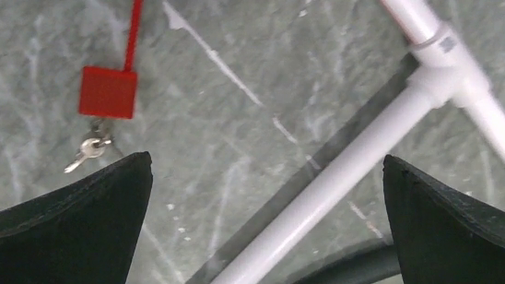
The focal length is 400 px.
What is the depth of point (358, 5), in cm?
30.4
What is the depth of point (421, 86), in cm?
30.2
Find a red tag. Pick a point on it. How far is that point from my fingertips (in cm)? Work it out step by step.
Where the fingertips would meet: at (266, 161), depth: about 14.9 cm
Red tag: at (109, 87), depth: about 25.3 cm
Forward = object depth - fingertip depth = 25.3 - 14.9 = 10.4 cm
Right of the fingertips: about -10.4 cm
Down from the fingertips: about -3.5 cm
Straight-line distance = sqrt(forward^2 + right^2 + down^2) = sqrt(10.4^2 + (-10.4)^2 + (-3.5)^2) = 15.1 cm
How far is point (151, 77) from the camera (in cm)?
27.6
